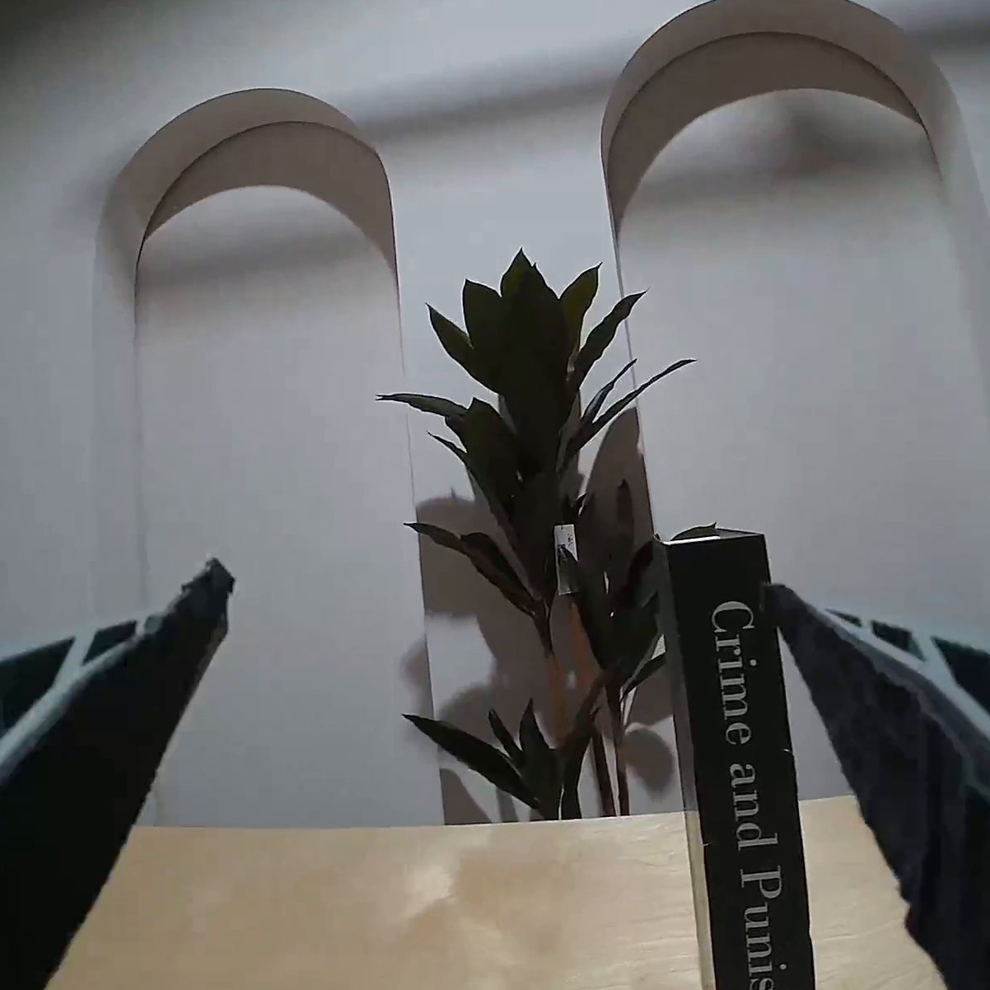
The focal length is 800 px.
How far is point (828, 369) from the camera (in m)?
1.795
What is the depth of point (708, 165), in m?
1.929
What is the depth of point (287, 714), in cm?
184.6
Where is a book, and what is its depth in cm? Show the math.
Pixel: (721, 653)
Opposite edges: (690, 856), (802, 843)
Size in the image = √((802 - 690)² + (856 - 843)²) = 113 px
Physical size ≈ 4.4 cm
Depth = focal length × physical size / size in the image = 800 × 4.4 / 113 = 31.2 cm
